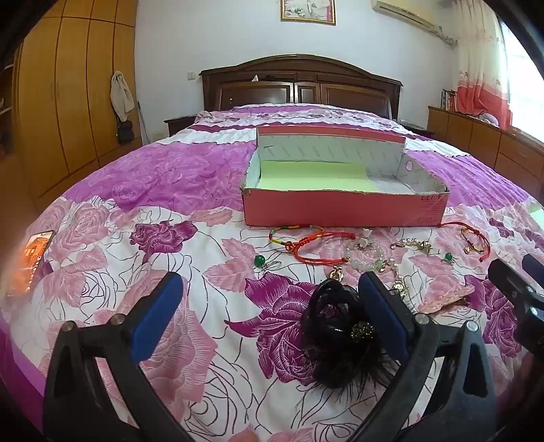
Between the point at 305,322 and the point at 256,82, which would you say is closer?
the point at 305,322

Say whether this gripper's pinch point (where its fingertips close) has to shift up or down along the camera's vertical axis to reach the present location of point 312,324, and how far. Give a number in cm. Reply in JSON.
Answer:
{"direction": "down", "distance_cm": 3.2}

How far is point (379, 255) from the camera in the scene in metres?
0.190

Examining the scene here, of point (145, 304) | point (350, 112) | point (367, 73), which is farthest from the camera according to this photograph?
point (367, 73)

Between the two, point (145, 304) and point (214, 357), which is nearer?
point (145, 304)

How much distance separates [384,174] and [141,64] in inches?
103.36

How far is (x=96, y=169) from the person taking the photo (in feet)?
4.568

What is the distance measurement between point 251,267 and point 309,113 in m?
1.374

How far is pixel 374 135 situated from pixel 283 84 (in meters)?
1.738

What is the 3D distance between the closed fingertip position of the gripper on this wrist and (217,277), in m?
0.055

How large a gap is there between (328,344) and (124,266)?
0.194 meters

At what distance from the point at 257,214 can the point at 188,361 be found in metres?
0.159

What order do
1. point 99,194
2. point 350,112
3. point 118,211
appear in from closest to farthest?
point 118,211 → point 99,194 → point 350,112

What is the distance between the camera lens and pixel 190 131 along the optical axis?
32.37 inches

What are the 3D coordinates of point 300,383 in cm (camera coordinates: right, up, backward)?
(1.9, -10.0, -9.5)

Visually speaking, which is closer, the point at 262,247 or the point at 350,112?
the point at 262,247

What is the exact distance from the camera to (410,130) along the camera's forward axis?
154.9 centimetres

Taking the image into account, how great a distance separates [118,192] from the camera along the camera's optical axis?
28.8 cm

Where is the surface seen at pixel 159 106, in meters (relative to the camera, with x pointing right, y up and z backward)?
(-1.204, 1.226, -1.851)

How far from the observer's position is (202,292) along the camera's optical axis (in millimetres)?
147

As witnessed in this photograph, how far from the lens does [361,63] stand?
4.980ft

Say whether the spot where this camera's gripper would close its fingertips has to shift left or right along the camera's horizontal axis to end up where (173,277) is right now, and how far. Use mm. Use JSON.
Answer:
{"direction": "left", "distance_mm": 49}

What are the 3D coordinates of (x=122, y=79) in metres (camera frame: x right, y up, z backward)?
(-1.497, 1.409, -1.394)

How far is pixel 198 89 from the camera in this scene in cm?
177.1

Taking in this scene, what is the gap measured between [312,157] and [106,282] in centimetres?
34.5

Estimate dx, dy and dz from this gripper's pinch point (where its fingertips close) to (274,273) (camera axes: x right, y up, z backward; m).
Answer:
(0.005, -0.013, -0.042)

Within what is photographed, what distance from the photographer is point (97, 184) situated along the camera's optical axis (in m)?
0.329
